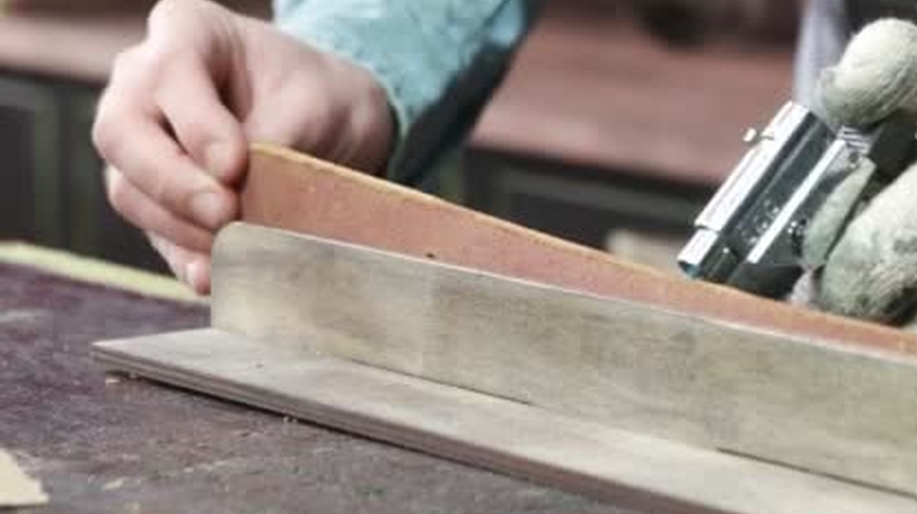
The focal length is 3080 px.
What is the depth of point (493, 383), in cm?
106.3
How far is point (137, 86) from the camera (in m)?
1.20
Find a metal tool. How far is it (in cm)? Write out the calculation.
Pixel: (788, 198)
Edges: (693, 277), (904, 115)
Span in the image = √((904 − 693)² + (277 − 115)²) = 266 px
Physical span ≈ 9.0 cm
Distance from the camera = focal length × physical span ÷ span in the image = 3080 × 9.0 ÷ 266 = 104.2 cm
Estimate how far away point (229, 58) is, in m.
1.23
